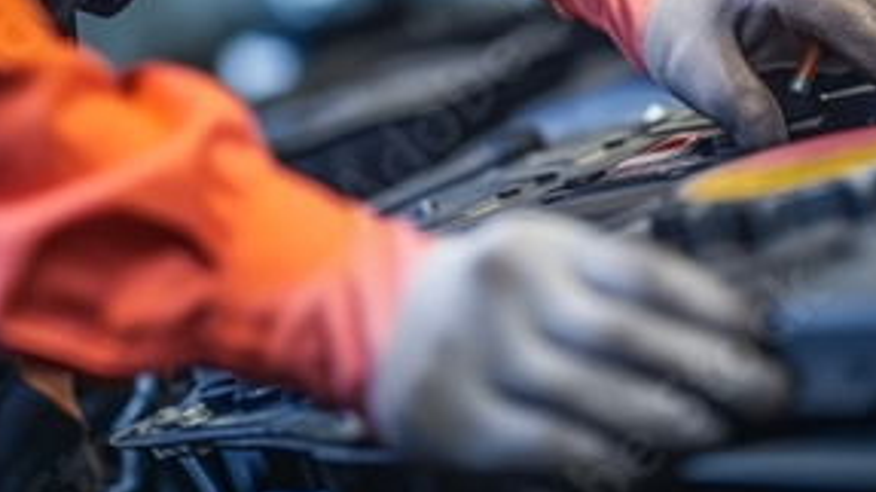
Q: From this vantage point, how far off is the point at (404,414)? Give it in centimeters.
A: 70.2
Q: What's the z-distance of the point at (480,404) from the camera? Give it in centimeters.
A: 69.4
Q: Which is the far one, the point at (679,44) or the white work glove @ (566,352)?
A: point at (679,44)
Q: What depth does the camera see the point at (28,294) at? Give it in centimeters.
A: 72.3
